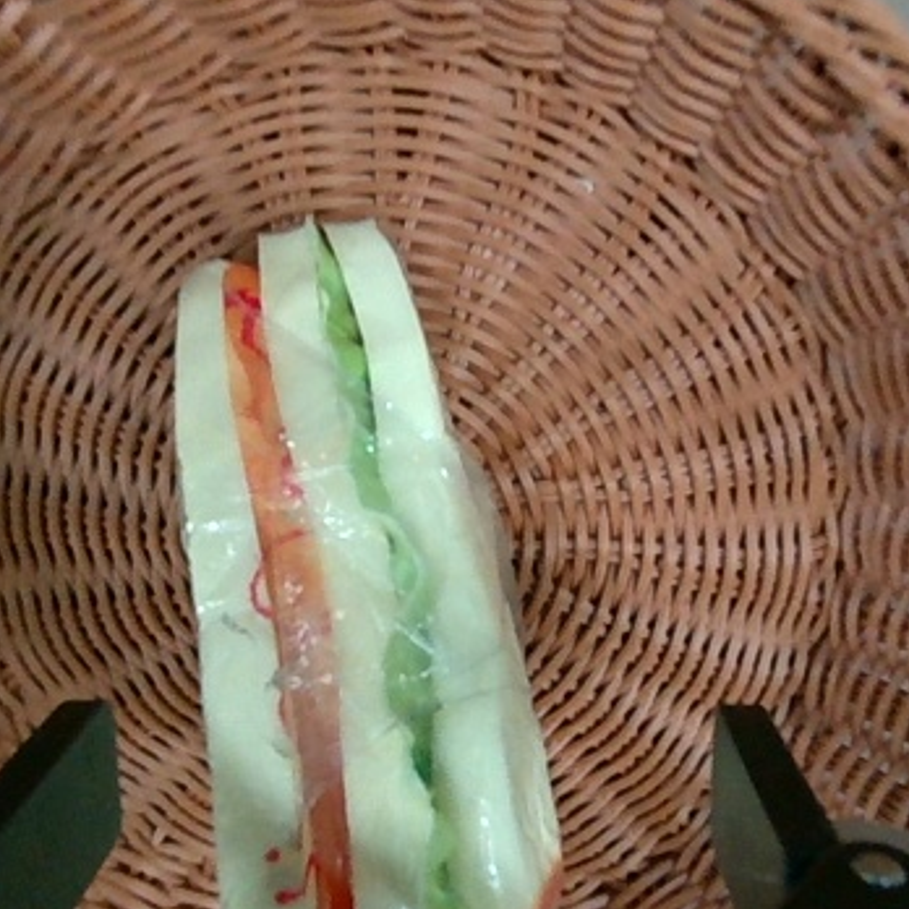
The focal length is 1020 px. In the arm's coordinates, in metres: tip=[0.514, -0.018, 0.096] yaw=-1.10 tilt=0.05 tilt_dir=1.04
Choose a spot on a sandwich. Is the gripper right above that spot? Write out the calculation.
Sandwich: pixel (382, 805)
Where the gripper would land: (423, 719)
Error right in the image: about -0.004 m
Error up in the image: about -0.006 m
Image right, in the arm's axes = (cos(yaw), sin(yaw)) = (cos(-1.10), sin(-1.10)) = (0.454, -0.891)
Image up, in the arm's axes = (-sin(yaw), cos(yaw)) = (0.891, 0.454)
Move = error right * image right + error up * image up = -0.004 * (0.454, -0.891) + (-0.006) * (0.891, 0.454) = (-0.007, 0.001) m
New position = tip + move = (0.514, -0.018) + (-0.007, 0.001) = (0.507, -0.017) m
Length of the move = sqrt((-0.007)^2 + 0.001^2) = 0.007 m
Lined up (within 0.02 m)? 0.007 < 0.02, so yes
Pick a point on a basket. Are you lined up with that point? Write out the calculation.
Basket: pixel (737, 278)
Where the gripper would land: (423, 719)
Error right in the image: about 0.066 m
Error up in the image: about 0.068 m
Image right, in the arm's axes = (cos(yaw), sin(yaw)) = (cos(-1.10), sin(-1.10)) = (0.454, -0.891)
Image up, in the arm's axes = (-sin(yaw), cos(yaw)) = (0.891, 0.454)
Move = error right * image right + error up * image up = 0.066 * (0.454, -0.891) + 0.068 * (0.891, 0.454) = (0.091, -0.028) m
New position = tip + move = (0.514, -0.018) + (0.091, -0.028) = (0.605, -0.046) m
Length of the move = sqrt(0.091^2 + (-0.028)^2) = 0.095 m
Lined up (within 0.02 m)? 0.095 >= 0.02, so no
